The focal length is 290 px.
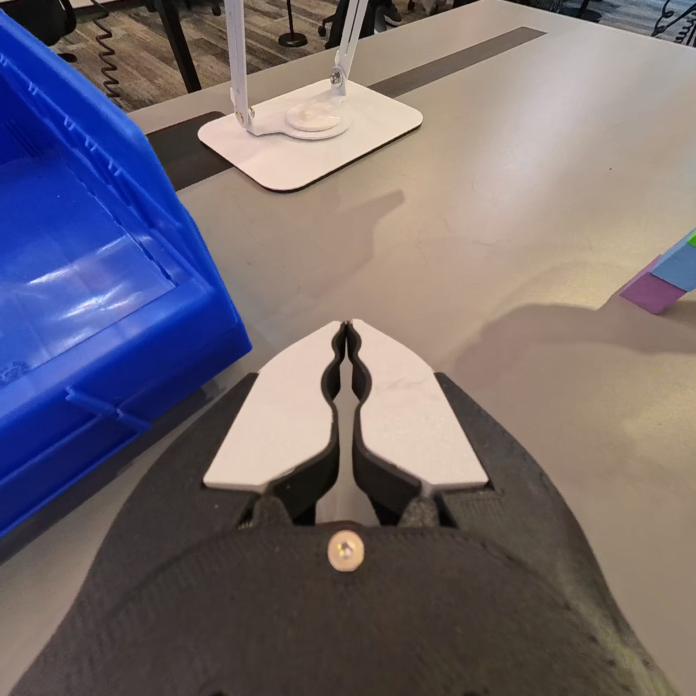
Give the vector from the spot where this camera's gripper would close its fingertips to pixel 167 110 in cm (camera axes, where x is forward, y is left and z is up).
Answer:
(21.3, 22.0, 27.9)

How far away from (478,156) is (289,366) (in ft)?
1.129

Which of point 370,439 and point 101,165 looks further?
point 101,165

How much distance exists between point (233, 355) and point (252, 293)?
0.255 ft

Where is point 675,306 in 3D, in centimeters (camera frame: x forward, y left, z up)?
(21.6, -24.3, 3.1)

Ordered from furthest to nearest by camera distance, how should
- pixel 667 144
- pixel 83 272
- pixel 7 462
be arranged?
pixel 667 144 > pixel 83 272 > pixel 7 462

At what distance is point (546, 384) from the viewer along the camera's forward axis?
18.5 cm

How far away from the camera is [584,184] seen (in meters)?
0.291

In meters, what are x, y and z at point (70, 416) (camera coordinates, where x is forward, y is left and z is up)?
(0.109, 0.103, -0.026)

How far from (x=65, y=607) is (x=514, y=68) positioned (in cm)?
71.1

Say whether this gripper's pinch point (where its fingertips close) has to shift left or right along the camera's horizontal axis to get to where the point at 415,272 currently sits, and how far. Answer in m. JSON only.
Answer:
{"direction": "right", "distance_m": 0.054}

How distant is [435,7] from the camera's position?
8.567 ft

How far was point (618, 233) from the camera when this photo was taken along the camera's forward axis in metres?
0.256

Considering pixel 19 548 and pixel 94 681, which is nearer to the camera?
pixel 94 681

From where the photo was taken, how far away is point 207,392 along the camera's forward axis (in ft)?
0.590

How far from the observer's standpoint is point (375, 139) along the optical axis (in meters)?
0.323

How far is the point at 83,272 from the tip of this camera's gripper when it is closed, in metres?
0.184

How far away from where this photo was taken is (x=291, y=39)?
7.942 feet

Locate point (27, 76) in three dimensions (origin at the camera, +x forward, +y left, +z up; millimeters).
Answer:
(149, 163, 139)

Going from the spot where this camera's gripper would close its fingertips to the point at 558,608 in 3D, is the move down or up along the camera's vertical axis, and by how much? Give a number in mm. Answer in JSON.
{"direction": "down", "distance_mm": 49}

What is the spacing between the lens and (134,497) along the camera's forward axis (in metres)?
0.060

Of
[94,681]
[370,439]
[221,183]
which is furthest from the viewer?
[221,183]

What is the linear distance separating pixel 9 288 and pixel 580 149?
52.1 centimetres

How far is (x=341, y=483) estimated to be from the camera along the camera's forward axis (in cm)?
15.6

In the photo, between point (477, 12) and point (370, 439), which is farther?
point (477, 12)

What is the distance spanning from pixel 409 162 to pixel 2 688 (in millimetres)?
433

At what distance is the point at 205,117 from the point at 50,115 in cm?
24.8
